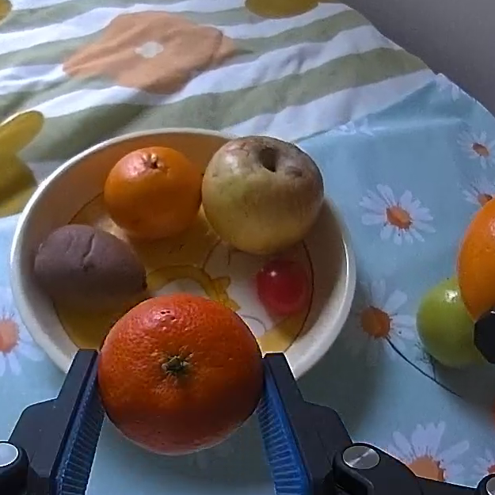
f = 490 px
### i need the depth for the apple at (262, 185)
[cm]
I'd estimate 26 cm.

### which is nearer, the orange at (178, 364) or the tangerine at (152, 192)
That's the orange.

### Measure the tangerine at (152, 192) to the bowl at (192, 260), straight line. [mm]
The distance is about 51 mm.

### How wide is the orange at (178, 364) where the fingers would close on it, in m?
Around 0.04 m across.

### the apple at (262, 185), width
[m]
The apple at (262, 185): about 0.07 m.

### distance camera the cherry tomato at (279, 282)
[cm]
Its depth is about 27 cm.

